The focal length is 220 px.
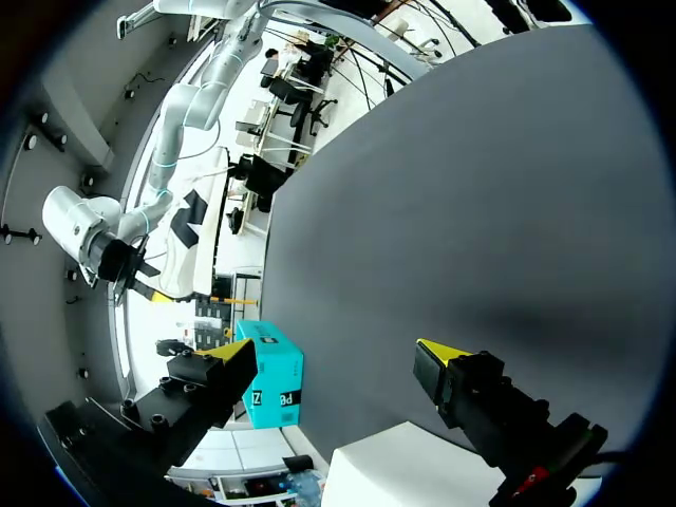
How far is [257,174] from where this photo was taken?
2.293m

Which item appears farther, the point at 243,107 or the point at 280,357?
the point at 243,107

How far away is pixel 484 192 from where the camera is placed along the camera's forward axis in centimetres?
24.5

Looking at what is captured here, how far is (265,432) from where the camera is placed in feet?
8.439

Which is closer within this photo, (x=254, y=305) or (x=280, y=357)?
(x=280, y=357)

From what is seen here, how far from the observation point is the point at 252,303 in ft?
8.555

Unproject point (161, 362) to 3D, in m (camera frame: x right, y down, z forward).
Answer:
(-2.784, 1.651, 2.445)

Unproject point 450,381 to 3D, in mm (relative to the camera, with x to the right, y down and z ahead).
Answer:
(41, 44, 63)

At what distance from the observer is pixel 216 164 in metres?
0.310

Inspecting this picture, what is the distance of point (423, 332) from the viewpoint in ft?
1.000

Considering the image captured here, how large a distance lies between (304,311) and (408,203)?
0.444m

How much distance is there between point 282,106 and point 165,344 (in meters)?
4.240

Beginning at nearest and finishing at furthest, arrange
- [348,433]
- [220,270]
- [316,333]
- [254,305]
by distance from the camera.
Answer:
[348,433] < [316,333] < [220,270] < [254,305]

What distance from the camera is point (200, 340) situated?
2.460 meters

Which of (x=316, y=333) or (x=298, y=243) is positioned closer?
(x=316, y=333)

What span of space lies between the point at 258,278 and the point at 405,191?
313.5 centimetres

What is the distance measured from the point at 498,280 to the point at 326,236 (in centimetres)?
45.3

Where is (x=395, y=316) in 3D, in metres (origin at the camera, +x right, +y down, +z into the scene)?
(0.100, 0.096, 0.358)

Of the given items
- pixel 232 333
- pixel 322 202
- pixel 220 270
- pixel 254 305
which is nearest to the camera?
pixel 322 202

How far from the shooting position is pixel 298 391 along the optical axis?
609 mm

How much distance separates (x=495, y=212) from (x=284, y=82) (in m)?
3.392

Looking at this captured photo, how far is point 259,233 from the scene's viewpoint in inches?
127.56

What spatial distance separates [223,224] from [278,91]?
2.121 m
